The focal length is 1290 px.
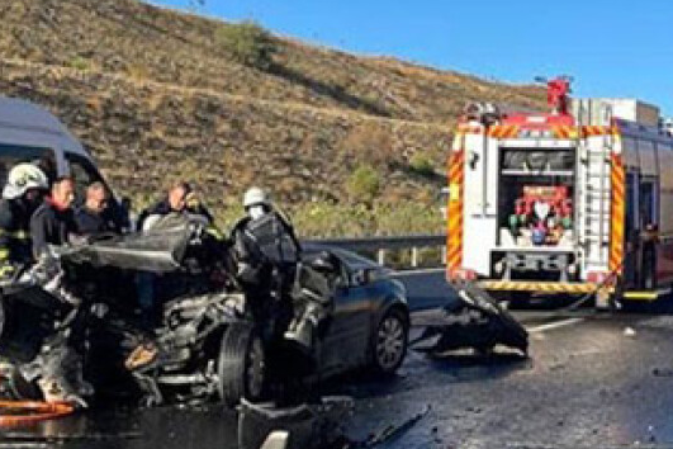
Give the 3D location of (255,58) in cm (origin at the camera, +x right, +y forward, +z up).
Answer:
(-442, 7253, 918)

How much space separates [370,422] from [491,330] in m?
3.38

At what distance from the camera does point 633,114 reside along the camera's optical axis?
17495 mm

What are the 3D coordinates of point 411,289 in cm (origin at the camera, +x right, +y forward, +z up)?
(113, 1937, -98)

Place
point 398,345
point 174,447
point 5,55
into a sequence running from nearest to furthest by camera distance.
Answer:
point 174,447
point 398,345
point 5,55

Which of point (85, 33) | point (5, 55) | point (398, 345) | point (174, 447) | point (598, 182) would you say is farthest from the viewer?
point (85, 33)

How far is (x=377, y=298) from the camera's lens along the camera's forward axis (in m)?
10.7

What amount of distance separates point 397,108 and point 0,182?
207 ft

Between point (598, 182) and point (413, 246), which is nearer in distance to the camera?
point (598, 182)

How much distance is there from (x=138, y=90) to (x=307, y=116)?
8.77 m

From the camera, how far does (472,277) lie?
1666cm

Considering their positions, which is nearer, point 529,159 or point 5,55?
point 529,159

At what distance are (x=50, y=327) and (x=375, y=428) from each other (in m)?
2.50

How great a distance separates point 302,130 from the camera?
54.8 metres

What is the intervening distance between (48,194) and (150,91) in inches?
1660

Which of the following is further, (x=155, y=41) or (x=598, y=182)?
(x=155, y=41)

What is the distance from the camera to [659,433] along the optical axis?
839 cm

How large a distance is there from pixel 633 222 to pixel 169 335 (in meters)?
8.63

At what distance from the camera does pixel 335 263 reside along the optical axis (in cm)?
1023

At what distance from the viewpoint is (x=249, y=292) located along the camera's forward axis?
946 centimetres

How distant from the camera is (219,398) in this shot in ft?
30.5

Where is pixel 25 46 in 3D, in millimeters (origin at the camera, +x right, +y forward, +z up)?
(-13279, 57871, 7727)

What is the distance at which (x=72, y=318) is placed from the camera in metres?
9.32
